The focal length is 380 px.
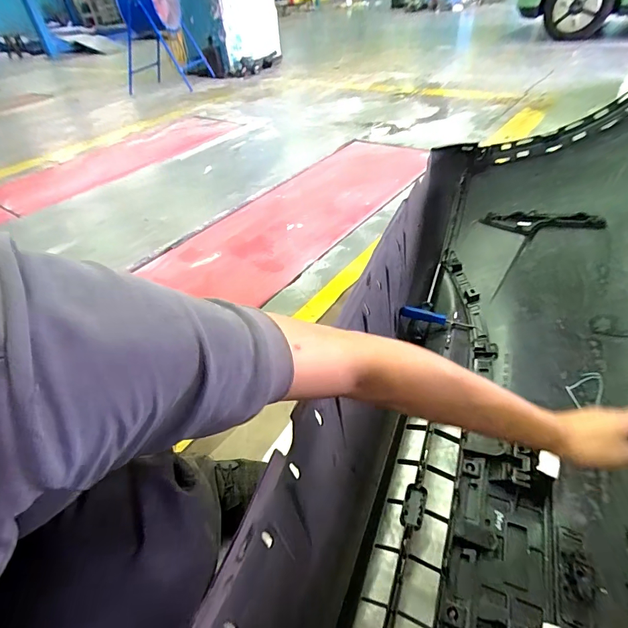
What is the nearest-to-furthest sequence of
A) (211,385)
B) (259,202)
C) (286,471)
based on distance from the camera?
(211,385) → (286,471) → (259,202)

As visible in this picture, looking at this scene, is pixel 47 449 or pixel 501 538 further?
pixel 501 538

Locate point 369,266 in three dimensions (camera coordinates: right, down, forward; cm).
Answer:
(9.1, -7.7, 62.5)

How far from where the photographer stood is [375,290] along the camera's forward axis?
684mm

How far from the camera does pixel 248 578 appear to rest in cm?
35.3

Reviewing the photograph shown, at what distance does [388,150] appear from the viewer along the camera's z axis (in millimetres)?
1969

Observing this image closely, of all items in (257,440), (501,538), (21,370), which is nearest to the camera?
(21,370)

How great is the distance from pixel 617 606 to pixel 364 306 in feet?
1.800

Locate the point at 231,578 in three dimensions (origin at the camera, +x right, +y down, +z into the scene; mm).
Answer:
(-69, 223, 324)

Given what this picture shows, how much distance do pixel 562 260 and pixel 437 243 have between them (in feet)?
0.970

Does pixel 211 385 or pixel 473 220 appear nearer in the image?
pixel 211 385

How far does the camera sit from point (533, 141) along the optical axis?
3.278 ft

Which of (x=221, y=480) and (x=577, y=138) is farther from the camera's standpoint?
(x=577, y=138)

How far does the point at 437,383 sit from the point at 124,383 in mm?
295

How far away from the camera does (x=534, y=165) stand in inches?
39.58

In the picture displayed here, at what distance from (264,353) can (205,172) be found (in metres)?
1.972

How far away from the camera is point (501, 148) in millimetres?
1014

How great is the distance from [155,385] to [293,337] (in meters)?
0.131

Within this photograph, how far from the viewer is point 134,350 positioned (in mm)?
214

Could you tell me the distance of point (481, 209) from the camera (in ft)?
3.450

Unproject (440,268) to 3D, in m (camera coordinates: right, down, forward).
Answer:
(0.335, -0.119, 1.013)

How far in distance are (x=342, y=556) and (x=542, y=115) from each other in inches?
96.51

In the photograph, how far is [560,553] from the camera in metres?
0.582
